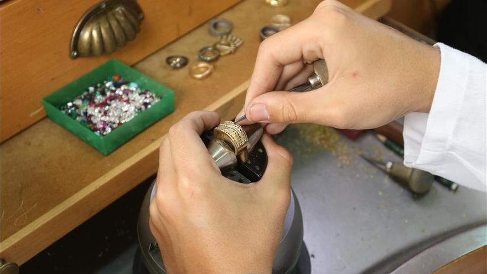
<question>Looking at the picture, what's the actual width of the green plastic tray? Measure in millimetres. Roughly is fine.</question>
<answer>My estimate is 66 millimetres.</answer>
<question>Held next to each other, which is bigger, the gold ring near x=232, y=135 or the green plastic tray?</question>
<answer>The green plastic tray, at its longest.</answer>
<question>depth of the green plastic tray
Measure in millimetres. Roughly is fine.</question>
<answer>Around 563 millimetres.</answer>
